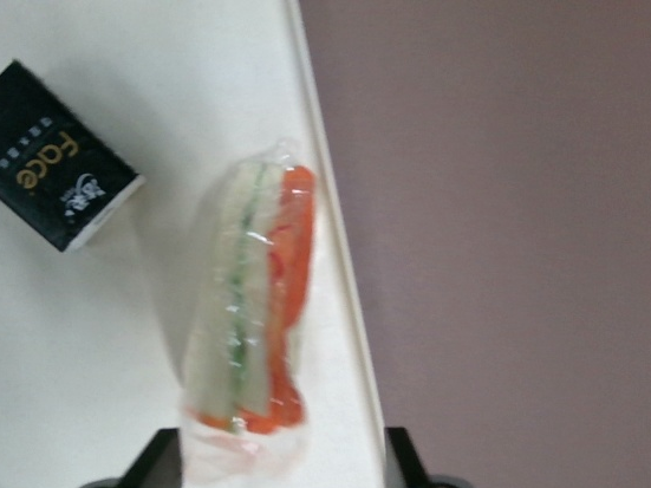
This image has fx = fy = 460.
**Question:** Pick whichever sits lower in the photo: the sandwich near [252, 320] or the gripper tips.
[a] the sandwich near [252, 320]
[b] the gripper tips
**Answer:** b

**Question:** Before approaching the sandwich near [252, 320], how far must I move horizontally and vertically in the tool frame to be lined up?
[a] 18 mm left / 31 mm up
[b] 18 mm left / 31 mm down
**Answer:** a

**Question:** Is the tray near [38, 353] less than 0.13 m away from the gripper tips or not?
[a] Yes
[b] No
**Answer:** b

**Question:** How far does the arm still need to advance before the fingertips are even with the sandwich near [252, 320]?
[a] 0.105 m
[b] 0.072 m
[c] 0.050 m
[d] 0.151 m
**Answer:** c

